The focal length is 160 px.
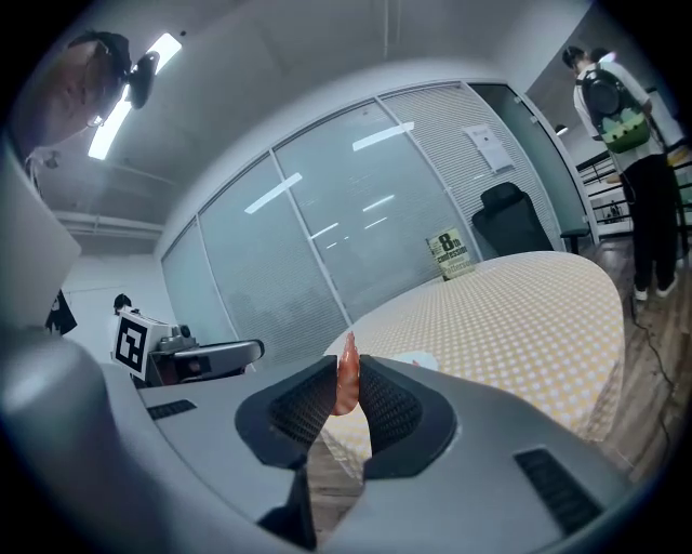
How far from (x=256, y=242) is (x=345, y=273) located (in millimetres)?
809

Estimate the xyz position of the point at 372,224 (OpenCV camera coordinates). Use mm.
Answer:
(184, -365, 1140)

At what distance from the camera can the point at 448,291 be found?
0.647 m

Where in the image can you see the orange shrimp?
(348, 384)

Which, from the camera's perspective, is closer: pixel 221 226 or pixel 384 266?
pixel 384 266

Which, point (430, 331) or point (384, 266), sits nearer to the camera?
point (430, 331)

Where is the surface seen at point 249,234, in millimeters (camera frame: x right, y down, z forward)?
(-858, -360, 1290)

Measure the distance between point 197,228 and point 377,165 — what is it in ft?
6.368

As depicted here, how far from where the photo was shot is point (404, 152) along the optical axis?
107.4 cm

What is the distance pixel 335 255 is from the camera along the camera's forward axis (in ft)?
3.898

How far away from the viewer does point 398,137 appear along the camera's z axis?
107.3 centimetres

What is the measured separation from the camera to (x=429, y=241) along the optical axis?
0.806m

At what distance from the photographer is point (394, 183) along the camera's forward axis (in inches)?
43.35

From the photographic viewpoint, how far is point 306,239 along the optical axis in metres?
1.214

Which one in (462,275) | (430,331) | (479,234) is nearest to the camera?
(430,331)

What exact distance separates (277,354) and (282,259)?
0.833 m

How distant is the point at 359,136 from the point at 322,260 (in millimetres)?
1082

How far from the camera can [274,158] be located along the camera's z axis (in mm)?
1228
